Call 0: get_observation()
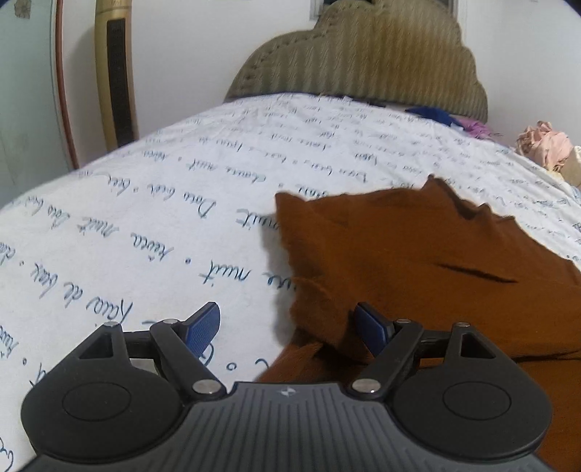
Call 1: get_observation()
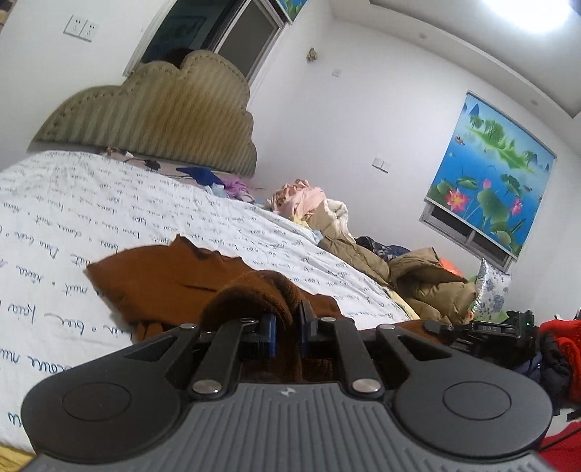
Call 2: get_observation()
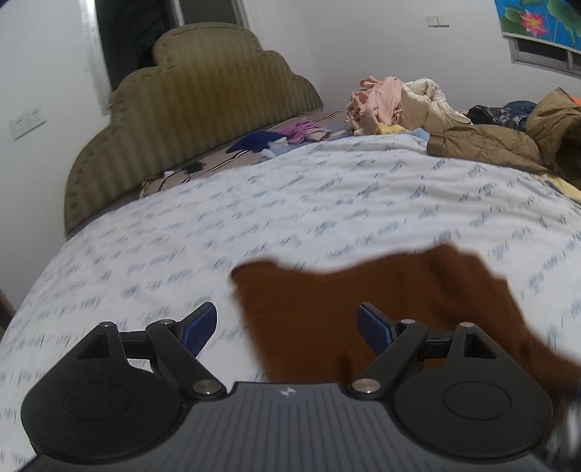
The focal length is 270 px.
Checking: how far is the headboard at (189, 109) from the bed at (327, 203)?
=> Close to 115.3 centimetres.
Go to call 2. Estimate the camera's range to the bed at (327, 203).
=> It's roughly 46.4 centimetres from the lens.
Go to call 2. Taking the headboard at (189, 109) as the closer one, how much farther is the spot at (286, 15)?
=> 41.7 centimetres.
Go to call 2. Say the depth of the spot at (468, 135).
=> Around 48.2 centimetres.
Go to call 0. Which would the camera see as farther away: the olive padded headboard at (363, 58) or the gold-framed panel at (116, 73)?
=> That's the olive padded headboard.
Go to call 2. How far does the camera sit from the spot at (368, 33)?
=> Maybe 163.0 centimetres.
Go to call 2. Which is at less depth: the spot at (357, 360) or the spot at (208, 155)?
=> Looks like the spot at (357, 360).
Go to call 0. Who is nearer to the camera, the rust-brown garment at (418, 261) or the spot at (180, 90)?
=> The nearer one is the rust-brown garment at (418, 261).
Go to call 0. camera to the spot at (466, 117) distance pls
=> The camera is 159.5 centimetres from the spot at (466, 117).
